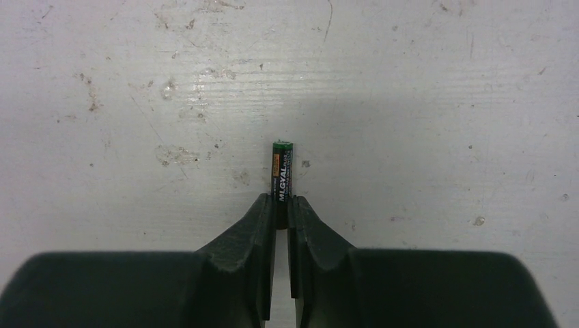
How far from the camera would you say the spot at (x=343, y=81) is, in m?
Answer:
0.142 m.
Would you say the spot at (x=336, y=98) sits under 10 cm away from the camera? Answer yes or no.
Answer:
No.
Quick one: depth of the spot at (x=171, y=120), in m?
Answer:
0.147 m.
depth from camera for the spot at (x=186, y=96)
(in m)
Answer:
0.145 m.
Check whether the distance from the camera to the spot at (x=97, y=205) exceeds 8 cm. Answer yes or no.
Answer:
Yes.
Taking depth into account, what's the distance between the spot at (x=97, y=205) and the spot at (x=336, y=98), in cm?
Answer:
13.6 cm.
